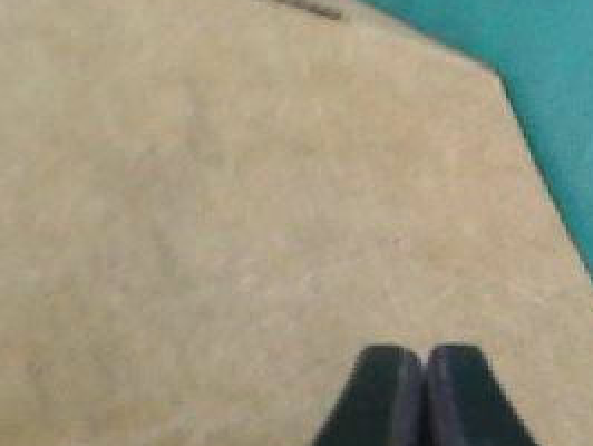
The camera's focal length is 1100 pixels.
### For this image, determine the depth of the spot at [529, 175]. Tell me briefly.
Estimated at 25.2 cm.

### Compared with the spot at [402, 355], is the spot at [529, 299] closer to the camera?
no

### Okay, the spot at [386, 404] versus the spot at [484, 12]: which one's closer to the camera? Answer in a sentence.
The spot at [386, 404] is closest.

